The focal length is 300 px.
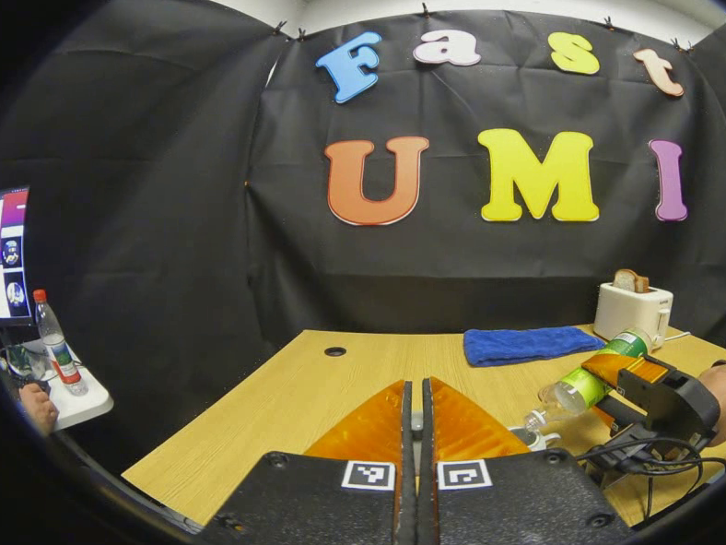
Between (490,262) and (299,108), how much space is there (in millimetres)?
829

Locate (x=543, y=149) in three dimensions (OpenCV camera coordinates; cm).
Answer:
(47.2, -37.7, 61.8)

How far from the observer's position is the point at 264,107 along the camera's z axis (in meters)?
0.857

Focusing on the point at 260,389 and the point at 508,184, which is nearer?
the point at 260,389

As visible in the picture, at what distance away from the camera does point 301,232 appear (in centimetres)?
83.7

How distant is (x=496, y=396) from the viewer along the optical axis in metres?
0.424

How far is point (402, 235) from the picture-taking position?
0.762 meters

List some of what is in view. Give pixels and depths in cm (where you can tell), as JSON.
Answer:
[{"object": "wooden table", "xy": [304, 393], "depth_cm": 47.9}, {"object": "teapot", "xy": [537, 437]}]

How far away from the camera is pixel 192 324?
0.709 metres

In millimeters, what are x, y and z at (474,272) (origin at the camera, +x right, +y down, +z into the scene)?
(283, 2, 708)

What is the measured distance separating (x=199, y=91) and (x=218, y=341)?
2.803ft

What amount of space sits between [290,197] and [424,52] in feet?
2.322

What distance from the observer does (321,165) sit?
83.0 centimetres

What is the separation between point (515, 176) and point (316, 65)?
851 millimetres

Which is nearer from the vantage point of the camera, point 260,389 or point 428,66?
point 260,389

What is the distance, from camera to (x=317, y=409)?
427 millimetres

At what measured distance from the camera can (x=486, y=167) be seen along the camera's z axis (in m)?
0.680

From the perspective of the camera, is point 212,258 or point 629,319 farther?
point 212,258
